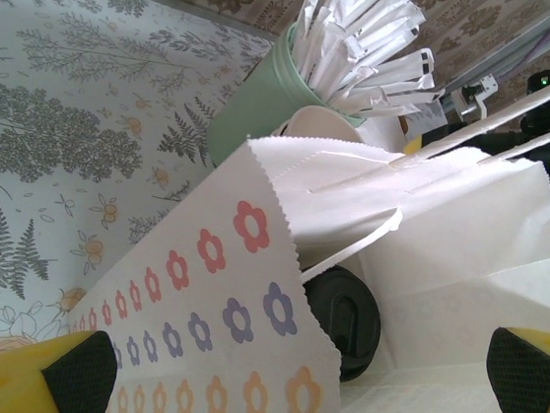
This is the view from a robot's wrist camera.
1. Looking at this photo, what's the depth of the bag @ (221, 295)? Answer in a sentence.
I'd estimate 12 centimetres.
2. Is distance camera to the point at (485, 56) smaller than 41 centimetres? Return a boolean.
false
3. Is the point at (394, 178) more remote from the camera than the point at (156, 296)? Return a boolean.
true
4. In this image, is the point at (429, 46) over 46 centimetres away from the camera? Return a boolean.
true
5. How much farther into the scene does the point at (402, 43) lie than the point at (300, 283)? Tell me briefly.
By about 26 centimetres.
6. What distance separates the point at (193, 48) from the camera? Answer in a sentence.
I'd estimate 47 centimetres.
